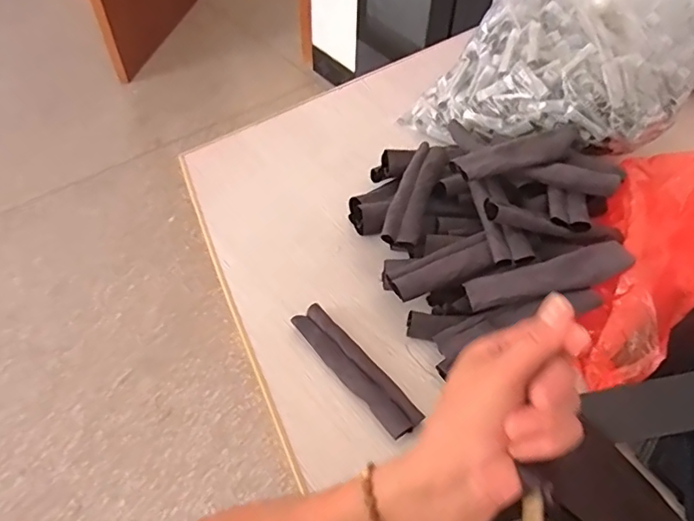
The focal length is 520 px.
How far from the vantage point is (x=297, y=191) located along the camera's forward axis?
73.5 cm

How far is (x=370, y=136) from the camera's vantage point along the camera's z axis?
0.742m

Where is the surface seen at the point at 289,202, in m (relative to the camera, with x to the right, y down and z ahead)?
(-0.081, -0.082, 0.736)

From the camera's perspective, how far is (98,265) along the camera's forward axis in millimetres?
1602

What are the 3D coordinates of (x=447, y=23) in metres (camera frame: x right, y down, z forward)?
(0.235, -0.553, 1.219)

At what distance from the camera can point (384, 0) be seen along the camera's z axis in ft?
4.426

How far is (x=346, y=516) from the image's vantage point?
309 mm

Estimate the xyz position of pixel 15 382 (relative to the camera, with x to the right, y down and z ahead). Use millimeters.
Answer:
(-844, 309, 1330)

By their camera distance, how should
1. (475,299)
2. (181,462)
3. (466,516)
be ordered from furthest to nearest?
(181,462) > (475,299) > (466,516)

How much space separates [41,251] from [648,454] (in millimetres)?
1691

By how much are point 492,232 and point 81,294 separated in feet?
4.428

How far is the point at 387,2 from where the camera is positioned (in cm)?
134.9

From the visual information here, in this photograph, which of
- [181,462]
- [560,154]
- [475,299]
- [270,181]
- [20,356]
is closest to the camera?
[475,299]

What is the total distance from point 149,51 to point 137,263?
4.584 ft

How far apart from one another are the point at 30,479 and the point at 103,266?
2.092ft

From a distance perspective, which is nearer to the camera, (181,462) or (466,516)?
(466,516)

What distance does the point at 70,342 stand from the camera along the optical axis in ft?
4.625

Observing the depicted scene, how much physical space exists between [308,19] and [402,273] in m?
2.007

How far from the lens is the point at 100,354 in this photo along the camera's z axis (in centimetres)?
138.6

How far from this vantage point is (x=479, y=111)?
649 millimetres

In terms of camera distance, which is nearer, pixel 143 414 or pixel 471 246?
pixel 471 246

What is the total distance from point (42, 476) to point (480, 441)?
121.1 centimetres

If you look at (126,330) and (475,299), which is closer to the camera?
(475,299)
